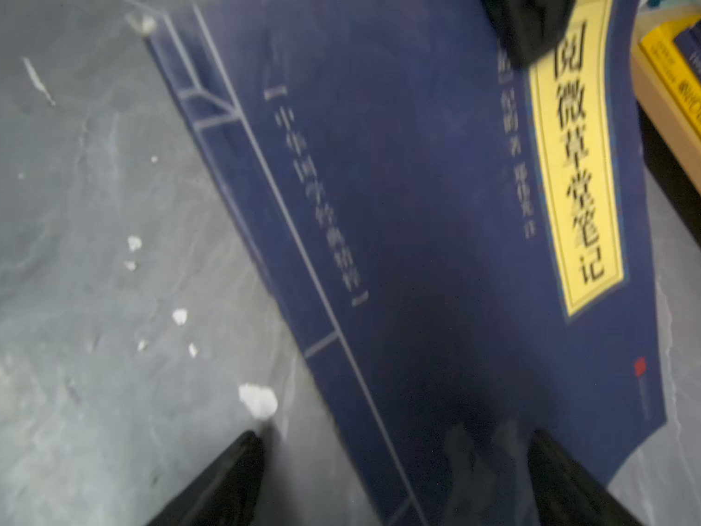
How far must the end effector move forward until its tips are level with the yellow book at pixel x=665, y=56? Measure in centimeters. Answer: Ignoring sideways offset, the yellow book at pixel x=665, y=56 is ahead of the fingertips along the gripper's axis by 17.8 centimeters.
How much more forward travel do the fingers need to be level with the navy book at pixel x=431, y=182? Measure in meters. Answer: The gripper's remaining advance to be level with the navy book at pixel x=431, y=182 is 0.024 meters.
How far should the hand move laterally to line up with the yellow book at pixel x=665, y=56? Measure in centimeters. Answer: To line the gripper up with the yellow book at pixel x=665, y=56, it needs to move 18.3 centimeters to the right.
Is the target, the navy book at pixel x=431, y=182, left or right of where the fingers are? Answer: The side of the gripper that the navy book at pixel x=431, y=182 is on is the right.
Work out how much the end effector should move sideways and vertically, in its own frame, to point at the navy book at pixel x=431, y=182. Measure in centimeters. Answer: The in-plane displacement from the gripper axis to the navy book at pixel x=431, y=182 amounts to 1.2 centimeters to the right and 6.9 centimeters up.
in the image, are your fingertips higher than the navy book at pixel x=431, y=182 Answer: No.
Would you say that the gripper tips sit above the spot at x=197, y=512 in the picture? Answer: Yes.
